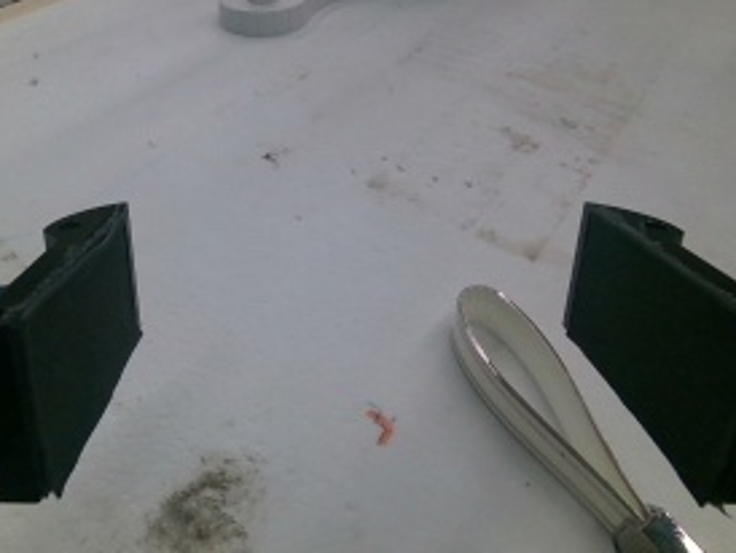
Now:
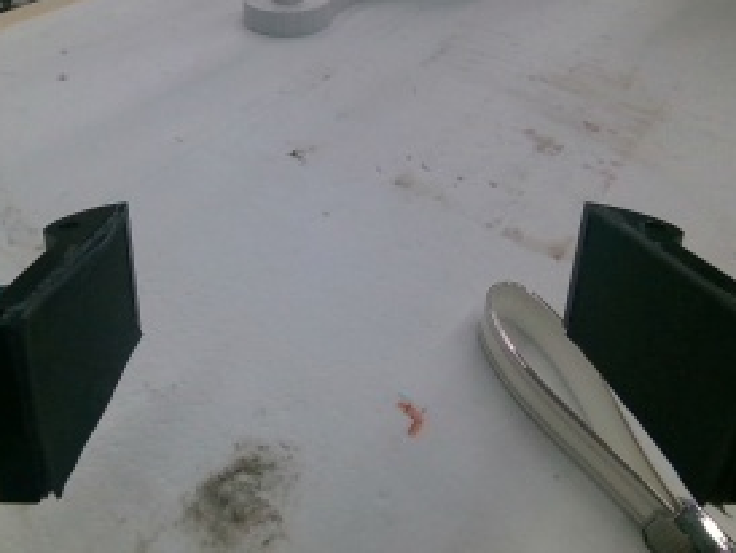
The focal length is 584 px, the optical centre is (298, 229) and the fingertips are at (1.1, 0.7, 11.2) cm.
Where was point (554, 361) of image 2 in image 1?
[527, 366]
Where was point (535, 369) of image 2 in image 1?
[506, 375]
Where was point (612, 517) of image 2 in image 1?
[584, 524]
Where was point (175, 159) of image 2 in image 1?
[148, 164]
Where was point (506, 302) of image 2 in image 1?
[478, 306]
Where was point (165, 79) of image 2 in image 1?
[139, 81]
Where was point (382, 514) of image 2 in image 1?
[349, 527]
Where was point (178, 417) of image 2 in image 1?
[144, 431]
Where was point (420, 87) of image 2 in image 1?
[396, 86]
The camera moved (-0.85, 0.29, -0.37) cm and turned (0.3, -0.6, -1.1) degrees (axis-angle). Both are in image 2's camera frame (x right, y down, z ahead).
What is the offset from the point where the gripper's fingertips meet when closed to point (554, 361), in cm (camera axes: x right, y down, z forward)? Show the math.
In image 1: (527, 366)
Lens distortion: small
Without the rotation = (527, 366) rotated by (-0.3, 0.6, 1.1) degrees = (532, 374)
Parallax in x = 532 - 554 = -22 px
Pixels from centre = 532 - 298 = 234 px
Depth = (focal length * move right - pixels from centre * move ahead) / parallax = (584 * (-0.85) - 234 * (-0.37)) / (-22) = (-496.4 - (-86.58)) / (-22) = -409.82 / (-22) = 18.6 cm
Right of the camera = (x - centre x) * depth / focal length = (554 - 298) * 18.6 / 584 = 8.2 cm
Down from the camera = (y - centre y) * depth / focal length = (361 - 229) * 18.6 / 584 = 4.2 cm
From the fingertips = (right, down, depth) - fingertips = (8.2, 4.2, 18.6) - (1.1, 0.7, 11.2) = (7.1, 3.5, 7.4) cm
Between the fingers? no
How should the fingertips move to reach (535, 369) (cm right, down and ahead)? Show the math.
In image 1: (506, 375)
Lens distortion: small
Without the rotation = (506, 375) rotated by (-0.3, 0.6, 1.1) degrees = (510, 383)
Parallax in x = 510 - 535 = -25 px
Pixels from centre = 510 - 298 = 212 px
Depth = (focal length * move right - pixels from centre * move ahead) / parallax = (584 * (-0.85) - 212 * (-0.37)) / (-25) = (-496.4 - (-78.44)) / (-25) = -417.96 / (-25) = 16.7 cm
Right of the camera = (x - centre x) * depth / focal length = (535 - 298) * 16.7 / 584 = 6.8 cm
Down from the camera = (y - centre y) * depth / focal length = (369 - 229) * 16.7 / 584 = 4.0 cm
From the fingertips = (right, down, depth) - fingertips = (6.8, 4.0, 16.7) - (1.1, 0.7, 11.2) = (5.7, 3.3, 5.5) cm
Between the fingers? no
